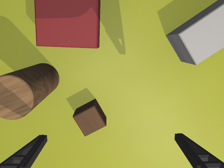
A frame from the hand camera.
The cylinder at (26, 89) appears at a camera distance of 15 centimetres.
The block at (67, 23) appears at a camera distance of 17 centimetres.
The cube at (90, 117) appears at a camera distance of 22 centimetres.
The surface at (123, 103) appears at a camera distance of 25 centimetres.
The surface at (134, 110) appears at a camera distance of 25 centimetres.
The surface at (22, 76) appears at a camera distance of 16 centimetres.
